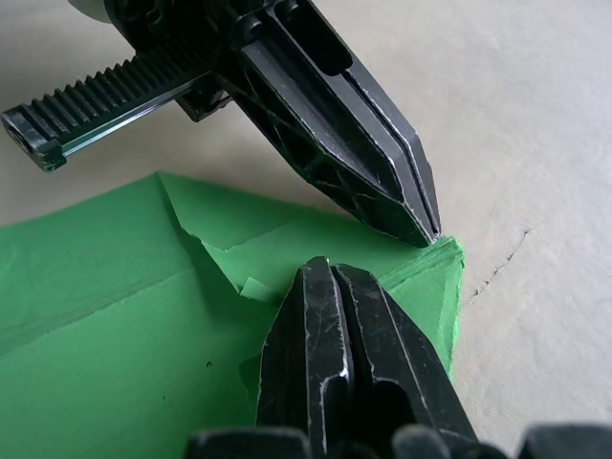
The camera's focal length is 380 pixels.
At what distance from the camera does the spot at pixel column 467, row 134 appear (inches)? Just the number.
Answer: 5.3
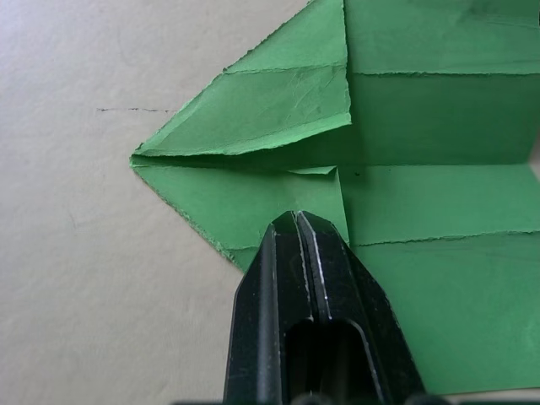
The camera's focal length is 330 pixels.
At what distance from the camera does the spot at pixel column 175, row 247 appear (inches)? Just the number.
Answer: 4.0
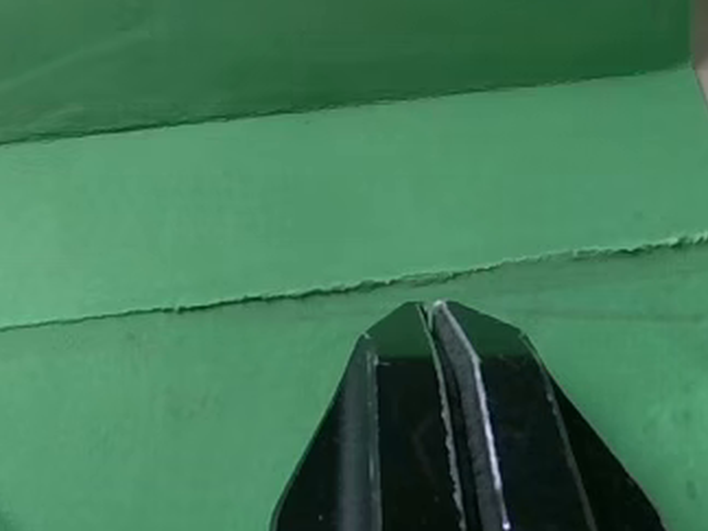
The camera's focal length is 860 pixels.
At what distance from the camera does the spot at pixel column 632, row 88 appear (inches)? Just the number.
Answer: 5.1
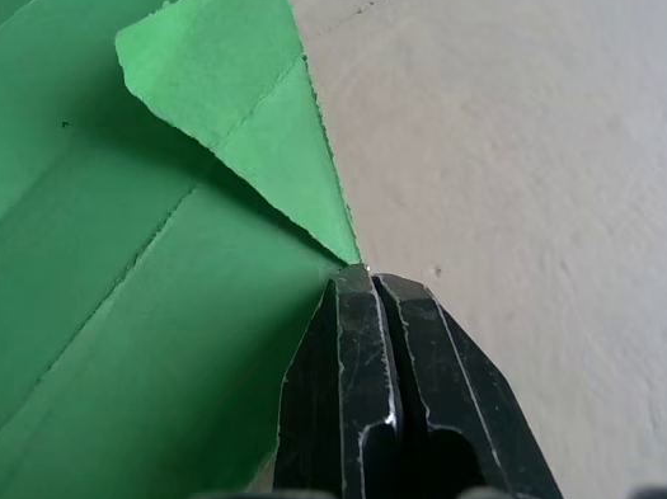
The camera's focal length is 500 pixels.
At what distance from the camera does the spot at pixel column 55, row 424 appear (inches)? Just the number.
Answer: 3.6
